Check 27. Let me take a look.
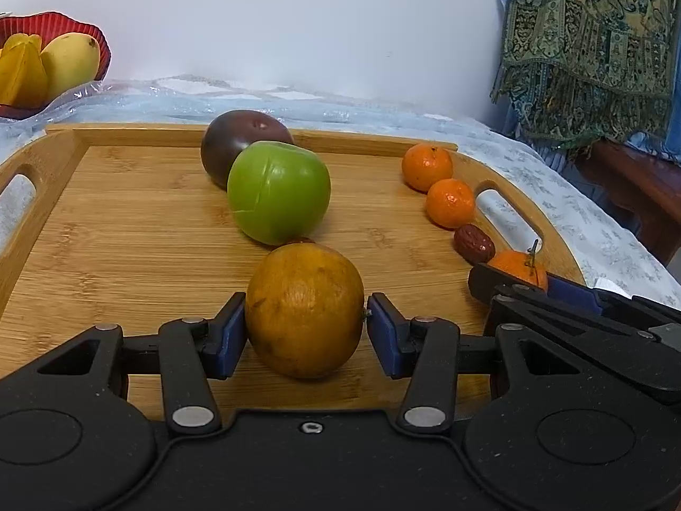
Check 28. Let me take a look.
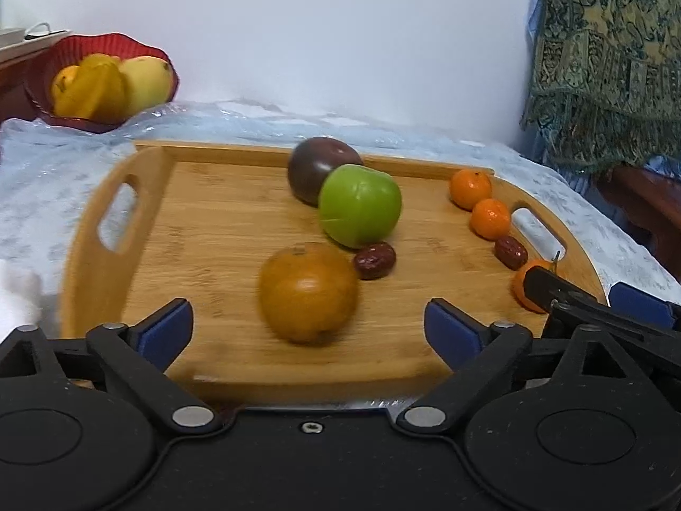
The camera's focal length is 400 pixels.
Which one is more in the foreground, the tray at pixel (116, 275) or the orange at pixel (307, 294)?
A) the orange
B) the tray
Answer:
A
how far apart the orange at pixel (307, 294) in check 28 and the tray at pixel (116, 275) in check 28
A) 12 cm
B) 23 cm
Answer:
A
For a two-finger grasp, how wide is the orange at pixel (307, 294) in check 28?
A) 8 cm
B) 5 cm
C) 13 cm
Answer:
B
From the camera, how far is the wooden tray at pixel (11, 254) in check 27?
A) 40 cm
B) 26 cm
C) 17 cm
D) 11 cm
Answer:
C
